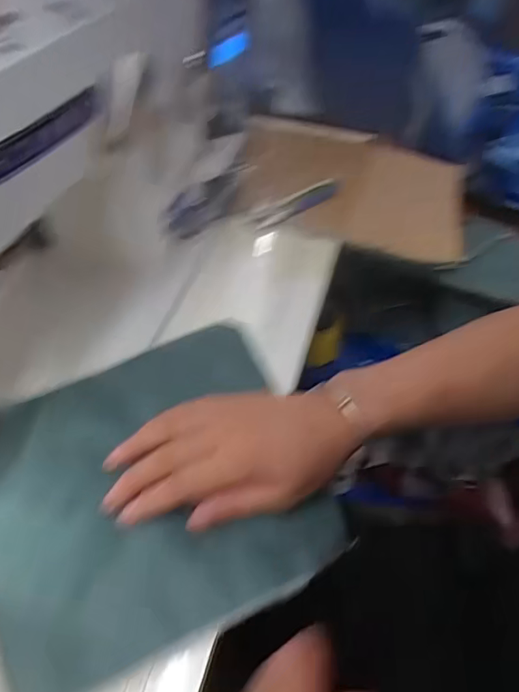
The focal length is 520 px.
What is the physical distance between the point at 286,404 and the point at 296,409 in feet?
0.041

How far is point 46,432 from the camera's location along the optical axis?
361mm

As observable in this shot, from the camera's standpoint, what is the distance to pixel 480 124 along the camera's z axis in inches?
33.24

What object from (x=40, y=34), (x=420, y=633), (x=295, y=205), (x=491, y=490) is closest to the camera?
(x=40, y=34)

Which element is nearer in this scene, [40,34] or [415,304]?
[40,34]

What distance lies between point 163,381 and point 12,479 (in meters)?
0.125

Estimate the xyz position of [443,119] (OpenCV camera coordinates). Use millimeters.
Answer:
(279, -344, 796)

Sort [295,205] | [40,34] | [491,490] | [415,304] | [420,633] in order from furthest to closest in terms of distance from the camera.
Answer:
[491,490] → [415,304] → [295,205] → [420,633] → [40,34]

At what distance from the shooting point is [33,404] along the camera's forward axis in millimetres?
372

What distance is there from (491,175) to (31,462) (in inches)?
32.55

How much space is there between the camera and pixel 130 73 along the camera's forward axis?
35.4 cm

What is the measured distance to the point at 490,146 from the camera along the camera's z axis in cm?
87.5

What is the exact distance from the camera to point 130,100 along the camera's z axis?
365 mm

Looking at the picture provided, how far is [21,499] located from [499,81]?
88.6 cm

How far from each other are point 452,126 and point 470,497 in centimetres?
65.9

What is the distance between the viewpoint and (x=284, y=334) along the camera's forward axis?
17.68 inches

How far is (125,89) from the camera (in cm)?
36.5

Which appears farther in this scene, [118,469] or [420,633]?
[420,633]

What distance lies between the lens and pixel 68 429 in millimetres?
365

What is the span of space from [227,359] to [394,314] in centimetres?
33.4

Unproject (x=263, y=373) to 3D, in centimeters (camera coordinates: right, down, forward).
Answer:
(0.3, 2.2, 41.8)

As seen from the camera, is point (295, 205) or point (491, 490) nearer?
point (295, 205)

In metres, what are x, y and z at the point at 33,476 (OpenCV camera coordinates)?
(-0.149, 0.086, 0.340)
